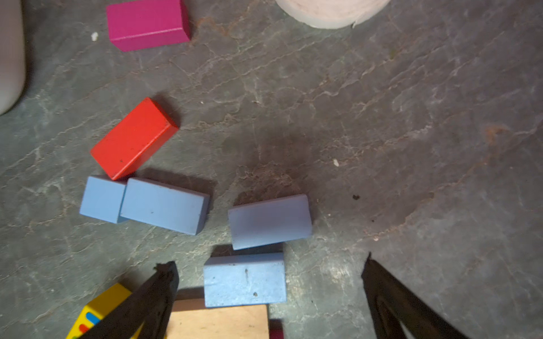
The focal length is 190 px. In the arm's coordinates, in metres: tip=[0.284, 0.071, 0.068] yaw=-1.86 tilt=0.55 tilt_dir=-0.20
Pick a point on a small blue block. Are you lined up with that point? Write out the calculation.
Small blue block: at (242, 279)
Spot straight below the gripper: (272, 245)
Gap right in the image ≈ -0.023 m
Gap up in the image ≈ -0.022 m
Image right, in the arm's axes = (cos(yaw), sin(yaw)) = (cos(-1.86), sin(-1.86)) = (-0.285, -0.958)
Image up, in the arm's axes = (-sin(yaw), cos(yaw)) = (0.958, -0.285)
Move = gap right × image right + gap up × image up = -0.023 × (-0.285, -0.958) + (-0.022) × (0.958, -0.285) = (-0.015, 0.028) m
New position = tip + move = (0.284, 0.071) + (-0.015, 0.028) = (0.269, 0.099) m
Length of the move = √((-0.015)² + 0.028²) = 0.032 m
Lined up (within 0.02 m)? 0.032 ≥ 0.02, so no
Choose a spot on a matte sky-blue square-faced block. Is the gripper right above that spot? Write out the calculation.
Matte sky-blue square-faced block: at (264, 223)
Spot straight below the gripper: (272, 245)
Gap right in the image ≈ -0.006 m
Gap up in the image ≈ 0.015 m
Image right, in the arm's axes = (cos(yaw), sin(yaw)) = (cos(-1.86), sin(-1.86)) = (-0.285, -0.958)
Image up, in the arm's axes = (-sin(yaw), cos(yaw)) = (0.958, -0.285)
Move = gap right × image right + gap up × image up = -0.006 × (-0.285, -0.958) + 0.015 × (0.958, -0.285) = (0.016, 0.001) m
New position = tip + move = (0.284, 0.071) + (0.016, 0.001) = (0.300, 0.072) m
Length of the move = √(0.016² + 0.001²) = 0.016 m
Lined up (within 0.02 m)? 0.016 < 0.02, so yes
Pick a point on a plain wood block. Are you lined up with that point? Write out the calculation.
Plain wood block: at (196, 321)
Spot straight below the gripper: (272, 245)
Gap right in the image ≈ -0.055 m
Gap up in the image ≈ -0.052 m
Image right, in the arm's axes = (cos(yaw), sin(yaw)) = (cos(-1.86), sin(-1.86)) = (-0.285, -0.958)
Image up, in the arm's axes = (-sin(yaw), cos(yaw)) = (0.958, -0.285)
Move = gap right × image right + gap up × image up = -0.055 × (-0.285, -0.958) + (-0.052) × (0.958, -0.285) = (-0.034, 0.068) m
New position = tip + move = (0.284, 0.071) + (-0.034, 0.068) = (0.250, 0.139) m
Length of the move = √((-0.034)² + 0.068²) = 0.076 m
Lined up (within 0.02 m)? 0.076 ≥ 0.02, so no
